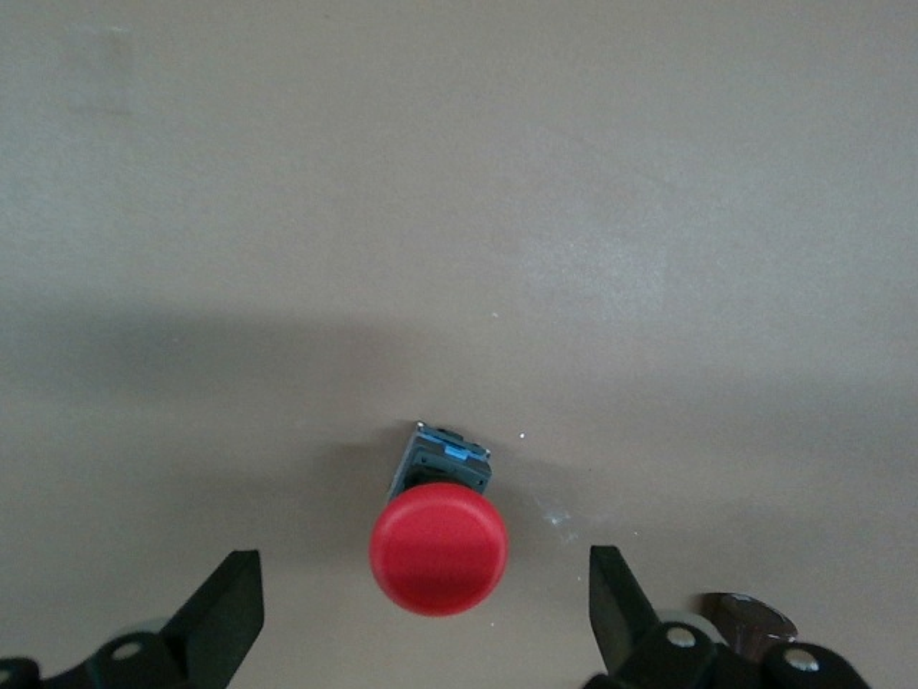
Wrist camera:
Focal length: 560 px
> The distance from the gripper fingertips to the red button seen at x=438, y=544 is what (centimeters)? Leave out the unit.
0.8
